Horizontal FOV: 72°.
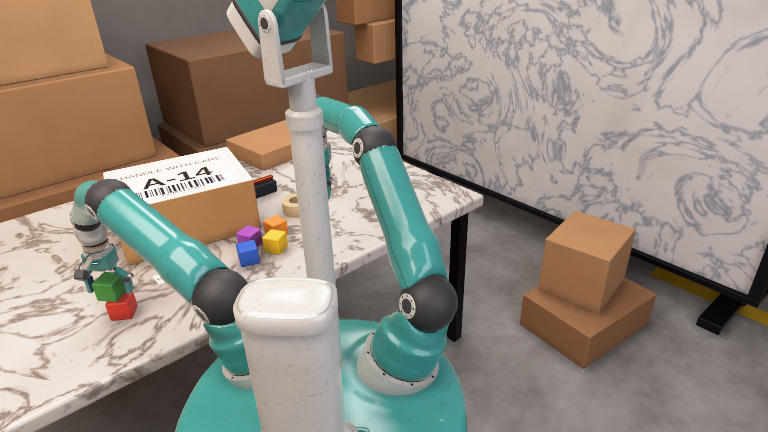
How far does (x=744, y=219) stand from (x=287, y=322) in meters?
2.224

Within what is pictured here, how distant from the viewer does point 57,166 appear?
105.31 inches

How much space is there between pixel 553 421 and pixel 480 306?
2.329 ft

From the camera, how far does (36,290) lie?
1.600 metres

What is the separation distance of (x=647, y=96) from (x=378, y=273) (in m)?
1.556

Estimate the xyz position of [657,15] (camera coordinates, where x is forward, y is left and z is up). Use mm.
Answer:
(2192, -1127, 826)

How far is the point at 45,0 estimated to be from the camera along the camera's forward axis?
2466 mm

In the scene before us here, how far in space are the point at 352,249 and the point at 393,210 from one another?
0.763 m

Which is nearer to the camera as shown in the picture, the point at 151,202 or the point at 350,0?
the point at 151,202

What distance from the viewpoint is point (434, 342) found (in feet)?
3.221

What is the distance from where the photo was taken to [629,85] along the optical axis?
7.803 feet

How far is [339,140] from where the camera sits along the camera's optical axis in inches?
102.61

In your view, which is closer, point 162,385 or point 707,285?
point 162,385

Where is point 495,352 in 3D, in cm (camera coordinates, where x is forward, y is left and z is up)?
(235.0, -49.3, -60.3)

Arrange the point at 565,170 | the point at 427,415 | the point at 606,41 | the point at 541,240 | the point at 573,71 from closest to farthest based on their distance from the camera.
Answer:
1. the point at 427,415
2. the point at 606,41
3. the point at 573,71
4. the point at 565,170
5. the point at 541,240

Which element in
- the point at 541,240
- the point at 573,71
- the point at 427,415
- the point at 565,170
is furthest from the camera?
the point at 541,240

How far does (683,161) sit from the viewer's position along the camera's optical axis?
2313mm

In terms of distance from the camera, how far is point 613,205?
8.672 feet

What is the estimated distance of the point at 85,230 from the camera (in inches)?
52.27

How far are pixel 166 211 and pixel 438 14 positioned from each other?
6.791ft

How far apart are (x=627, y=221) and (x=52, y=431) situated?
266.1cm

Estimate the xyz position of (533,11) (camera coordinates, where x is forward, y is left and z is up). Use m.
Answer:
(2.612, -0.734, 1.004)

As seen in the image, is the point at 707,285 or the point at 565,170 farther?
the point at 565,170
